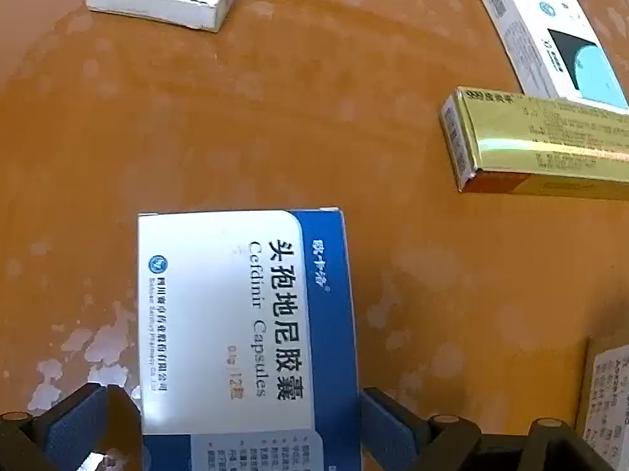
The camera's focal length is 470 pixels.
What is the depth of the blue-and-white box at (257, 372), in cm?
12.4
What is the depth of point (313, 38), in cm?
18.0
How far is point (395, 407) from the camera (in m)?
0.105
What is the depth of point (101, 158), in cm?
16.6
